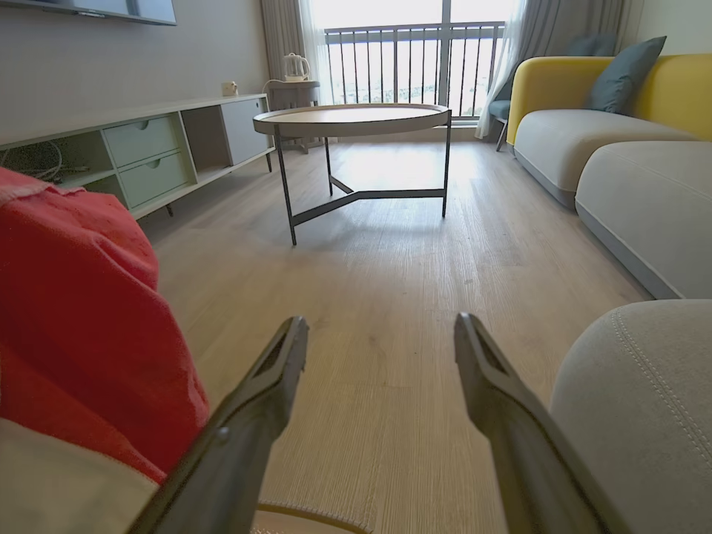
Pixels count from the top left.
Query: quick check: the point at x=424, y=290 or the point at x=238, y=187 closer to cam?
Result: The point at x=424, y=290
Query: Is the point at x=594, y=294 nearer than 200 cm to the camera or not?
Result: Yes
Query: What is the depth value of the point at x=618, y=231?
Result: 109.7 cm
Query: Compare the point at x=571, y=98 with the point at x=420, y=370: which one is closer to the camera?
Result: The point at x=420, y=370
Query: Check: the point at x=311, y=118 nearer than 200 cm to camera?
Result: Yes
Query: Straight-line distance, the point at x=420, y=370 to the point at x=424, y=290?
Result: 34.1 cm
